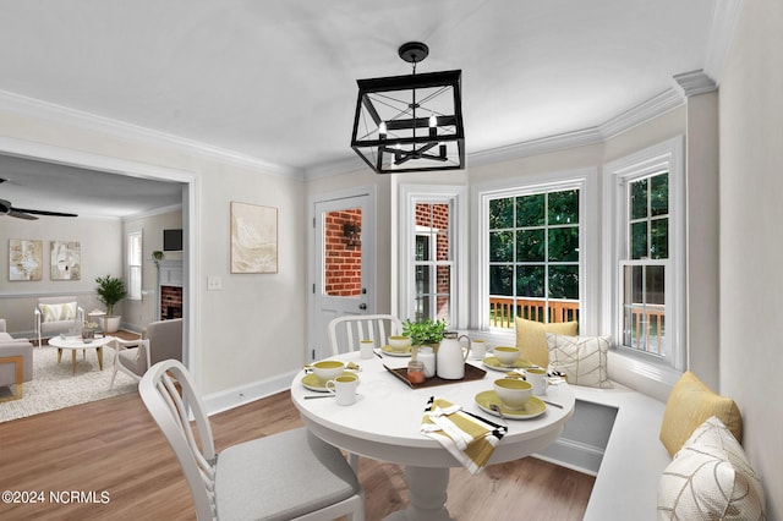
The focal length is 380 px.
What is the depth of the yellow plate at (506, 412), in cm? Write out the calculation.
Edges: (475, 400), (546, 410)
True span: about 25.8 cm
Span in pixels = sqrt((546 - 475)^2 + (410 - 400)^2) = 72 px
Depth = focal length * true span / span in pixels = 380 * 25.8 / 72 = 136.2 cm
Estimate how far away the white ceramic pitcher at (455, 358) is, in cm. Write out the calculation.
Edges: (457, 332), (447, 379)
True span: about 21.9 cm
Span in pixels = sqrt((457 - 447)^2 + (379 - 332)^2) = 48 px
Depth = focal length * true span / span in pixels = 380 * 21.9 / 48 = 173.4 cm
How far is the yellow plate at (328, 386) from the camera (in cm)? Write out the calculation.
Edges: (301, 379), (358, 377)
True span: about 23.8 cm
Span in pixels = sqrt((358 - 301)^2 + (379 - 377)^2) = 57 px
Depth = focal length * true span / span in pixels = 380 * 23.8 / 57 = 158.7 cm
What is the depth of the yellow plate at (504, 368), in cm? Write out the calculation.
Edges: (482, 361), (535, 366)
True span: about 26.2 cm
Span in pixels = sqrt((535 - 482)^2 + (366 - 361)^2) = 53 px
Depth = focal length * true span / span in pixels = 380 * 26.2 / 53 = 187.8 cm
